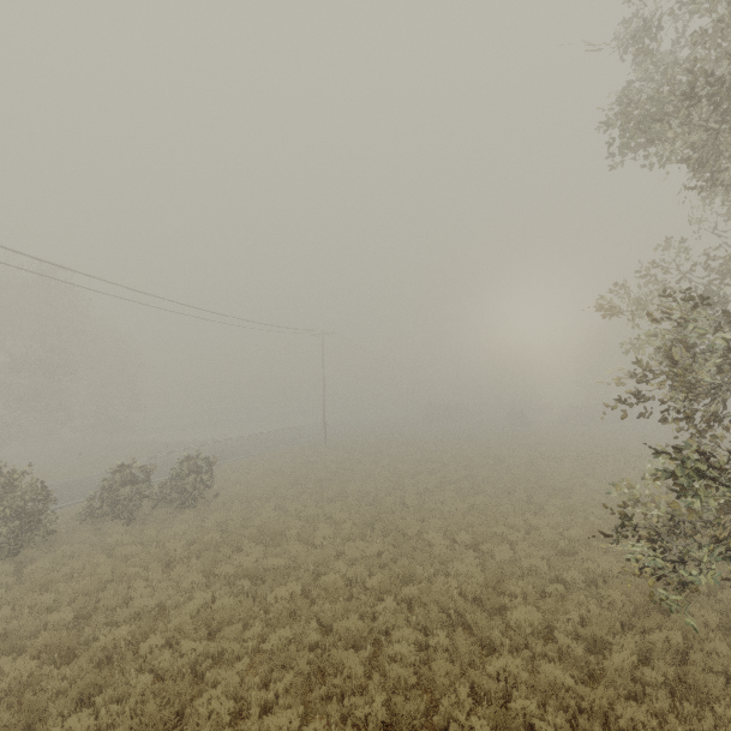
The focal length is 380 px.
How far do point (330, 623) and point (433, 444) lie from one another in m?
26.9

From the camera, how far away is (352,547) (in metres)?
12.6

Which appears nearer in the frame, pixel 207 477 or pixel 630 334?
pixel 207 477

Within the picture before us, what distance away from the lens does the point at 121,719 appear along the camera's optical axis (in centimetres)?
658

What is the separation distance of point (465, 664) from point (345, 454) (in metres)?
25.3

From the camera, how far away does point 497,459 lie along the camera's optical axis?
26.4m

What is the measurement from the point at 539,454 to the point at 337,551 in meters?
20.2

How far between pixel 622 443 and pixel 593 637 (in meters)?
29.3

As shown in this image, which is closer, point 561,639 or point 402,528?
point 561,639

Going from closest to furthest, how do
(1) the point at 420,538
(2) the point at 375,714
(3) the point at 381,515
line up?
(2) the point at 375,714 < (1) the point at 420,538 < (3) the point at 381,515

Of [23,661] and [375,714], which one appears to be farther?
[23,661]

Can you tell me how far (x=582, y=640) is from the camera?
7921 mm

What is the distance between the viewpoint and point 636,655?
6.84 m

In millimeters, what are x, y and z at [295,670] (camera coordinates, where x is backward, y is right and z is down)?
(-7271, -1313, 5793)

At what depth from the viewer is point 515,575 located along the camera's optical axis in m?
10.5

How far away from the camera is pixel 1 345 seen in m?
33.7

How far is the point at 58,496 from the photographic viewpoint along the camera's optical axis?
22416 millimetres

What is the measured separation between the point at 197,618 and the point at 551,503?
549 inches

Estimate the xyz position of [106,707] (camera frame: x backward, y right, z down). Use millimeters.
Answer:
(-6895, -4627, 6128)

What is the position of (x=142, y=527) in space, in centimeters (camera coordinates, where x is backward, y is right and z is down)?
(-1638, -946, 691)

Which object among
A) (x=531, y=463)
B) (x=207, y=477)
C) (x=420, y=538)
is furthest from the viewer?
(x=531, y=463)

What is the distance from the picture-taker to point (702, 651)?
7.64m
